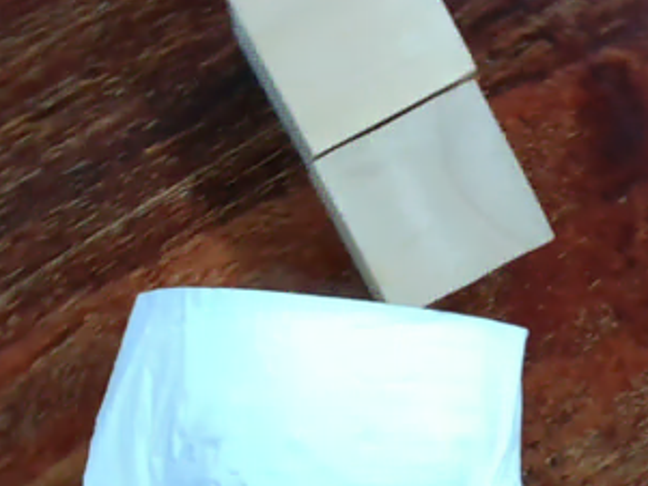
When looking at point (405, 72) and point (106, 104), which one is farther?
point (106, 104)

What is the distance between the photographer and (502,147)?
12.27 inches

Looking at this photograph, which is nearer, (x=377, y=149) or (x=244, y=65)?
(x=377, y=149)

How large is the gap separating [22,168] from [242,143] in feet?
0.270

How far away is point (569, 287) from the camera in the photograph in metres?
0.373

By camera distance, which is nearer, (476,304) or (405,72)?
(405,72)

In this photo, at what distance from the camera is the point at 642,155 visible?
1.230ft

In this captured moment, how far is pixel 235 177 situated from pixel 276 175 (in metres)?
0.016

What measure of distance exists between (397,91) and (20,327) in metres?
0.168

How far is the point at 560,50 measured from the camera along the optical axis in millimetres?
374

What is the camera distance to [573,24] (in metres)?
0.374

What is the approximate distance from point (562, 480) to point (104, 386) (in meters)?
0.179

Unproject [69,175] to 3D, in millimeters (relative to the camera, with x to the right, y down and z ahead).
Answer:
(-95, -25, 365)

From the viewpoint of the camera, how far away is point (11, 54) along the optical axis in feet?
1.201

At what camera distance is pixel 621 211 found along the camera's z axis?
1.228 ft

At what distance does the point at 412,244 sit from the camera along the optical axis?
310mm

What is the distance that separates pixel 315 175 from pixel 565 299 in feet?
0.377

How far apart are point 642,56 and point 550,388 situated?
132 mm

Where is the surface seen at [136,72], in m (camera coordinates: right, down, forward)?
(-0.070, -0.064, 0.366)

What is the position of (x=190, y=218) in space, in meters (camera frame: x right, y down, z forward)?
(-0.051, -0.009, 0.368)

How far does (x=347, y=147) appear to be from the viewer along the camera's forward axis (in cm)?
31.0
